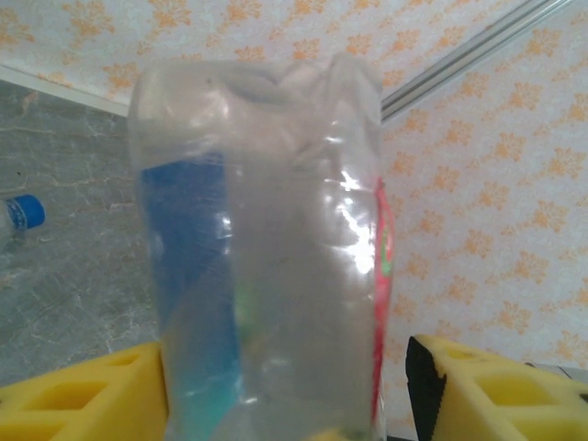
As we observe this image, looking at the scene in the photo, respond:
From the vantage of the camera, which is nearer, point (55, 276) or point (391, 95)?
point (55, 276)

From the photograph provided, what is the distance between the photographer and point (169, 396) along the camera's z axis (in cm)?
8.3

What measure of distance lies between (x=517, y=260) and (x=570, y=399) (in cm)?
68.0

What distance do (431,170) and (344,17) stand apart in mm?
349

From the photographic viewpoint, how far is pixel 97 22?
0.44m

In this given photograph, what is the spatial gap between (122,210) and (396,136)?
581mm

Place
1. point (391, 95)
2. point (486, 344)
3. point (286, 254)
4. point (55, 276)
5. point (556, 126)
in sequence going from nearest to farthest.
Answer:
1. point (286, 254)
2. point (55, 276)
3. point (556, 126)
4. point (486, 344)
5. point (391, 95)

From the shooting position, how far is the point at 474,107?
2.283 feet

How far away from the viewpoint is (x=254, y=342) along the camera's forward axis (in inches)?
2.77

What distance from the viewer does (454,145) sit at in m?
0.71

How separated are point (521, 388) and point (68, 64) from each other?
58.1 centimetres

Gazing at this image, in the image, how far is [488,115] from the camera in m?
0.68

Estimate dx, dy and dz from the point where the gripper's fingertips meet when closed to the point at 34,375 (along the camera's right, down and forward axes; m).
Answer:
(-0.233, 0.105, 0.231)

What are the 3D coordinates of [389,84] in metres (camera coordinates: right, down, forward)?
(0.205, -0.281, 0.742)

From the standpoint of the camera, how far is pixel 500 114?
669 millimetres

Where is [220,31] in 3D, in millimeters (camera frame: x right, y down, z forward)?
(-97, -267, 505)

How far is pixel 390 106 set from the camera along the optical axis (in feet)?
2.55

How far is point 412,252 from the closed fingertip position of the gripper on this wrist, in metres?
0.71

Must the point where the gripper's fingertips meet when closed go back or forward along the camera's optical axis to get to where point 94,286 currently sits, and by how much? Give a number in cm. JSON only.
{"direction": "forward", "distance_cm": 30.5}

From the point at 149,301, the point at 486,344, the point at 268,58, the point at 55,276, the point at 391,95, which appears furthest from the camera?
the point at 391,95

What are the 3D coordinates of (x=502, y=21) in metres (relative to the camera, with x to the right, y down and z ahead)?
(0.389, -0.365, 0.655)

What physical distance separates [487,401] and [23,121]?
51.6cm

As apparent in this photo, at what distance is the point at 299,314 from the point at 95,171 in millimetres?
470

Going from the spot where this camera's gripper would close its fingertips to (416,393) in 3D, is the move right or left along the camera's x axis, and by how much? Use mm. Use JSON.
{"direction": "right", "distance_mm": 29}

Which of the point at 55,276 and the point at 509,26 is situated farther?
the point at 509,26

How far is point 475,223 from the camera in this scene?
0.68 meters
